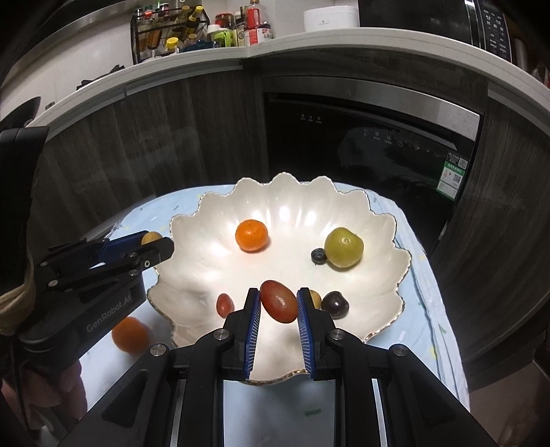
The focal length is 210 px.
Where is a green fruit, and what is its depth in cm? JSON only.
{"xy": [344, 247], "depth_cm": 23.3}
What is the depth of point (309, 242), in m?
0.296
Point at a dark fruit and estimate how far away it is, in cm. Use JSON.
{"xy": [333, 303], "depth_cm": 20.1}
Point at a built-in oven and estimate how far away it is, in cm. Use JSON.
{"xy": [405, 145], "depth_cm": 32.6}
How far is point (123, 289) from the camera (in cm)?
8.4
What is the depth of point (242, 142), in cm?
65.5
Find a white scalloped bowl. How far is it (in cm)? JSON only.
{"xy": [209, 264], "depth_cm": 27.5}
